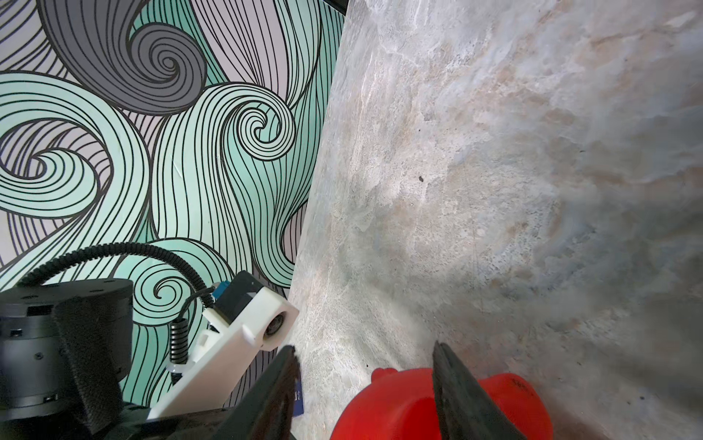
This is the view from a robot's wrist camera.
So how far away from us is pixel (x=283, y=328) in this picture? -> 17.7 cm
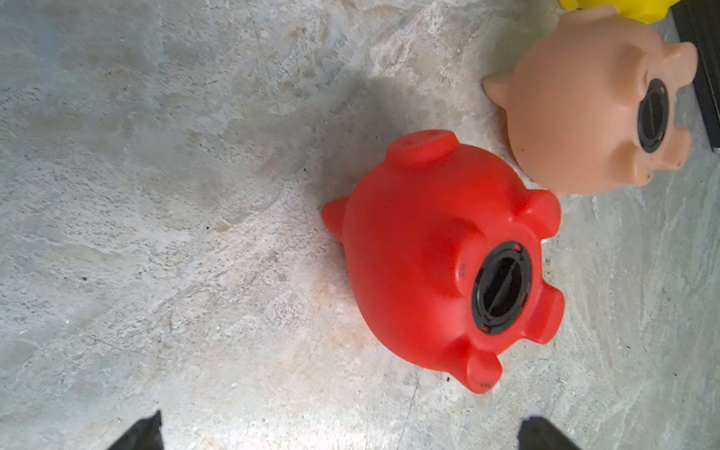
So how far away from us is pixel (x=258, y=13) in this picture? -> 23.1 cm
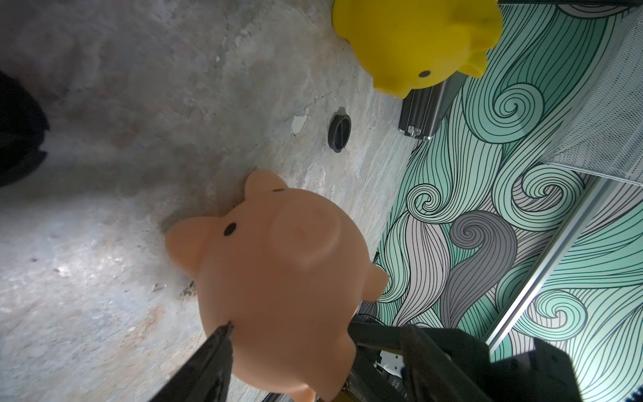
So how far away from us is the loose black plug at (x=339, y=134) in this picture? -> 24.1 cm
